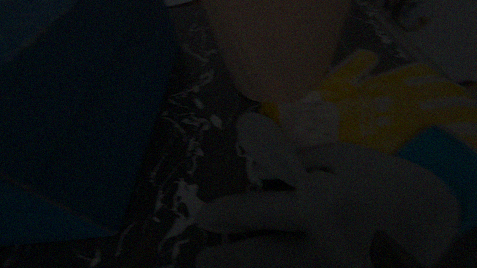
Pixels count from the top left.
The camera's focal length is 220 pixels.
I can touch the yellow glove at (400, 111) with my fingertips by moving 0.12 metres right, 0.01 metres up and 0.12 metres forward.
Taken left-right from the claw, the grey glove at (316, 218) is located 0.03 metres right.
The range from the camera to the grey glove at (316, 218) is 0.13 metres.
